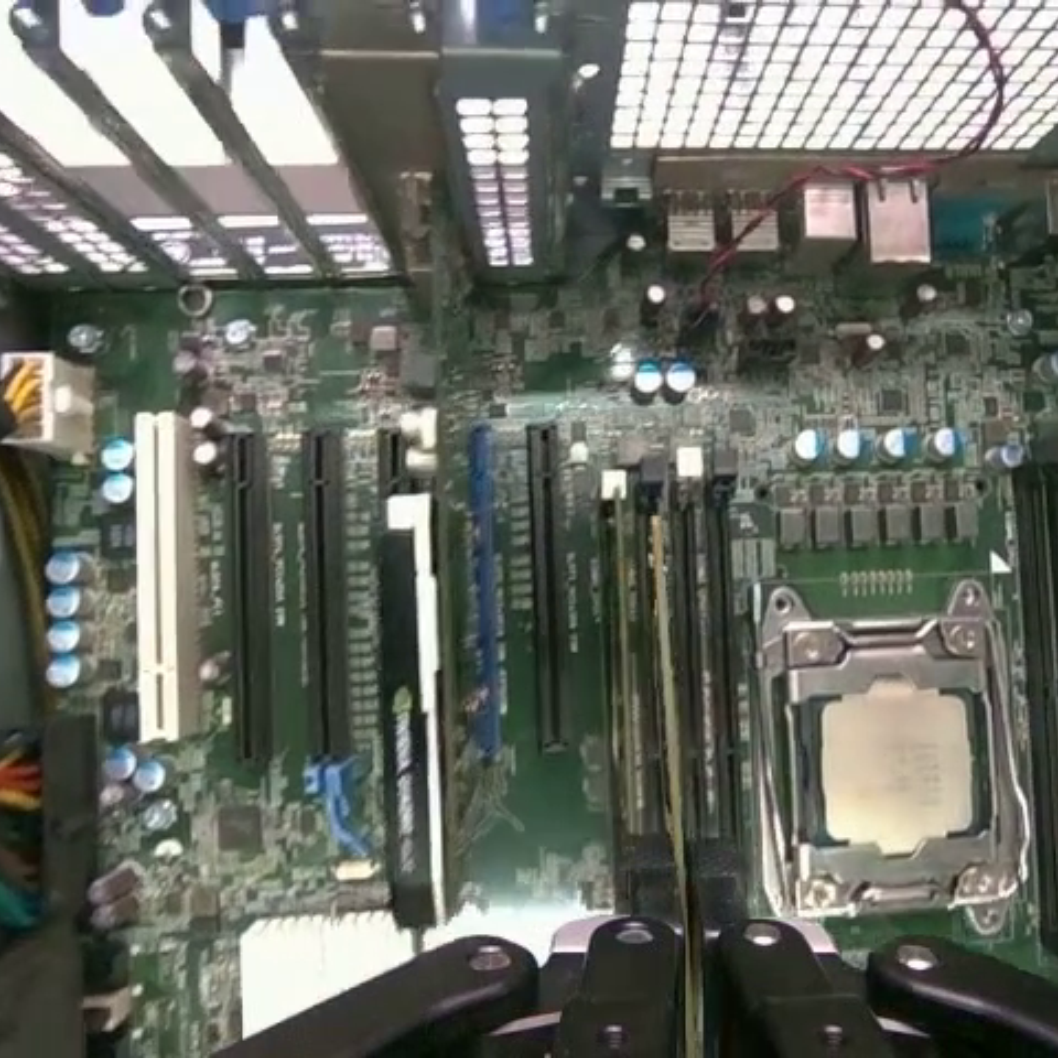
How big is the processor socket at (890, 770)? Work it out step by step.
Real size ≈ 8.3 cm
Opposite edges: (887, 617), (894, 910)
Size in the image = √((894 − 887)² + (910 − 617)²) = 293 px
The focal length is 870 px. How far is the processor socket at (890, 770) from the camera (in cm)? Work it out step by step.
Distance = focal length × real size ÷ size in the image = 870 × 8.3 ÷ 293 = 24.6 cm
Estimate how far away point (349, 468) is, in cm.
24.5
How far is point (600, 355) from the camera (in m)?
0.253
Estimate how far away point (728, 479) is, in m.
0.237
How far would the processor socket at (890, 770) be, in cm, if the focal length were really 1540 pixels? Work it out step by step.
Distance = focal length × real size ÷ size in the image = 1540 × 8.3 ÷ 293 = 43.6 cm
